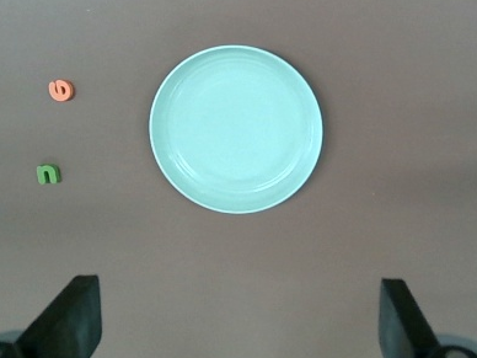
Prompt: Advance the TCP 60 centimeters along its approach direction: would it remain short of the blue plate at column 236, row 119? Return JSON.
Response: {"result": false}

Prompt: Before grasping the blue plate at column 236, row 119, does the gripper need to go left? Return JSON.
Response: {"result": true}

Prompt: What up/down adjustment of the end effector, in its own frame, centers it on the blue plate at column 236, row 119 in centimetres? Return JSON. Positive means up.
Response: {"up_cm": 0.9}

